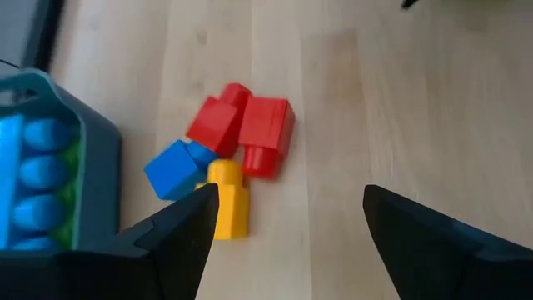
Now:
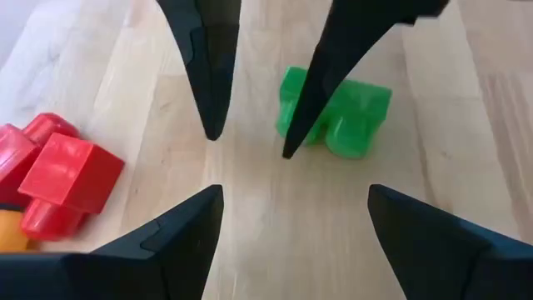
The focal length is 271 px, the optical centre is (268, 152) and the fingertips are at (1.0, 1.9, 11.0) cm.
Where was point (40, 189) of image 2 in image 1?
[254, 138]
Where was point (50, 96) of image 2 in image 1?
[211, 72]
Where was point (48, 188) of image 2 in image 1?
[261, 137]
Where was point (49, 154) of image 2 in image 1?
[253, 111]
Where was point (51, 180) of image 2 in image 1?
[261, 130]
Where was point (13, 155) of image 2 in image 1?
[224, 117]
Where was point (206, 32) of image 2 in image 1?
out of view
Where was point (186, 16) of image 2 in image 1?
out of view
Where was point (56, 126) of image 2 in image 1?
[243, 91]
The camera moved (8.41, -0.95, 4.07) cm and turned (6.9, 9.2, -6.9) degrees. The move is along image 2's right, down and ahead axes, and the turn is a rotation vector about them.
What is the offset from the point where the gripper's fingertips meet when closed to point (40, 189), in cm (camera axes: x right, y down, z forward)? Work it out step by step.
In image 1: (254, 138)
Lens distortion: small
Without the rotation = (254, 138) rotated by (-6.9, -9.2, 6.9) degrees = (209, 166)
Shift in x = 209 - 40 = 169 px
Pixels from centre = 209 - 268 = -59 px
Depth = (focal length * move right - pixels from centre * move ahead) / shift = (271 * 8.41 - (-59) * 4.07) / 169 = (2279.11 - (-240.13)) / 169 = 2519.24 / 169 = 14.9 cm
Right of the camera: about -12.8 cm
Down from the camera: about 2.0 cm
From the fingertips = (right, down, depth) - fingertips = (-12.8, 2.0, 14.9) - (1.0, 1.9, 11.0) = (-13.8, 0.1, 3.9) cm
Would the fingertips close on that exact spot? no
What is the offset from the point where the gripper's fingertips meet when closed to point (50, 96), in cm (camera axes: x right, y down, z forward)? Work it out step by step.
In image 1: (211, 72)
Lens distortion: small
Without the rotation = (211, 72) rotated by (-6.9, -9.2, 6.9) degrees = (175, 95)
Shift in x = 175 - 50 = 125 px
Pixels from centre = 175 - 268 = -93 px
Depth = (focal length * move right - pixels from centre * move ahead) / shift = (271 * 8.41 - (-93) * 4.07) / 125 = (2279.11 - (-378.51)) / 125 = 2657.62 / 125 = 21.3 cm
Right of the camera: about -17.4 cm
Down from the camera: about -4.5 cm
From the fingertips = (right, down, depth) - fingertips = (-17.4, -4.5, 21.3) - (1.0, 1.9, 11.0) = (-18.4, -6.4, 10.3) cm
Would the fingertips close on that exact spot? no
